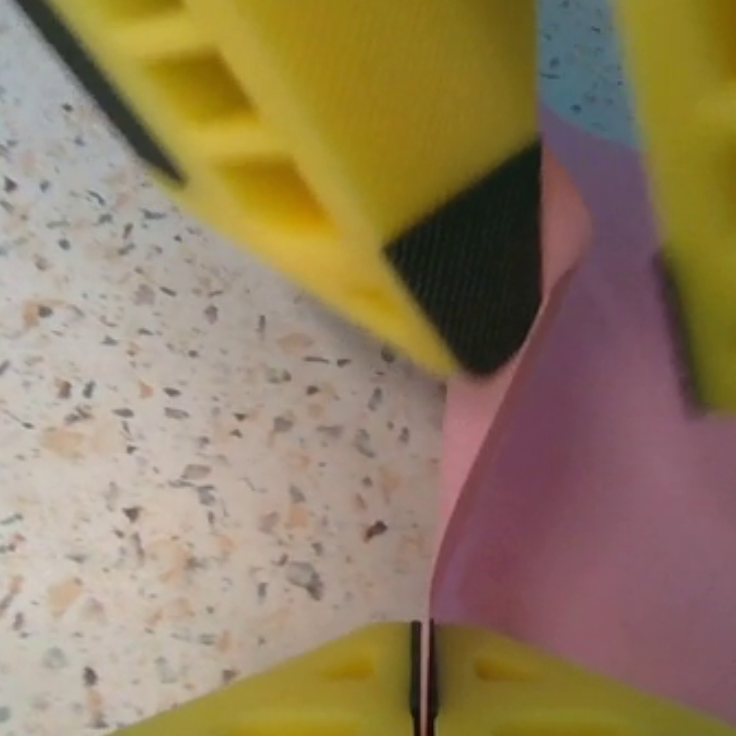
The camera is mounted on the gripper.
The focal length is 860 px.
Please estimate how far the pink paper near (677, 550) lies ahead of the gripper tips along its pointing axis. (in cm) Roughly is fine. 4 cm
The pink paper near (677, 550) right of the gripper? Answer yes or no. yes
